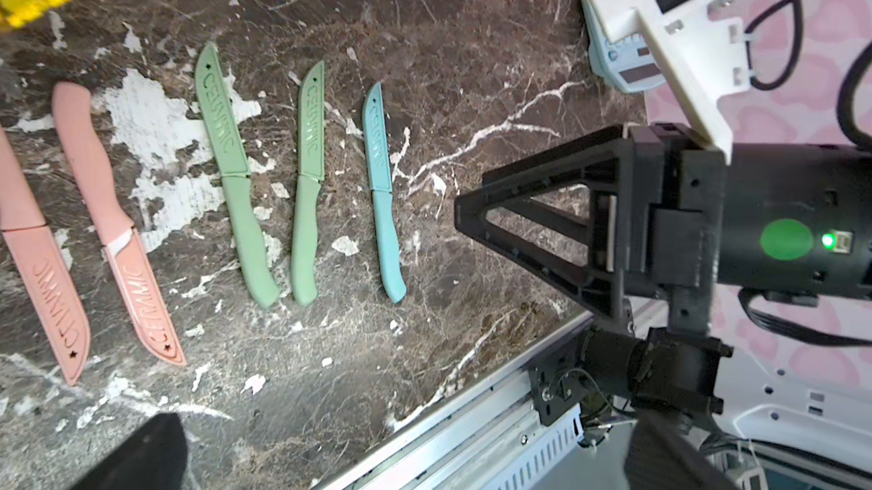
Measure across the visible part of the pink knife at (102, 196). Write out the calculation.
Physical span: about 16.2 cm
Endpoints: (62, 83), (162, 359)
Span in pixels = sqrt((162 - 62)^2 + (359 - 83)^2) = 294 px
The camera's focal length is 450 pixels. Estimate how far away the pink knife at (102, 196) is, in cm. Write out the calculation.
Depth = focal length * physical span / span in pixels = 450 * 16.2 / 294 = 24.8 cm
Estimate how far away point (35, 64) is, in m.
0.250
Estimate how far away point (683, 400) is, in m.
0.417
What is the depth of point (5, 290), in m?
0.240
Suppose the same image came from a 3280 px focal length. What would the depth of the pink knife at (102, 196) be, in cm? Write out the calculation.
Depth = focal length * physical span / span in pixels = 3280 * 16.2 / 294 = 180.7 cm
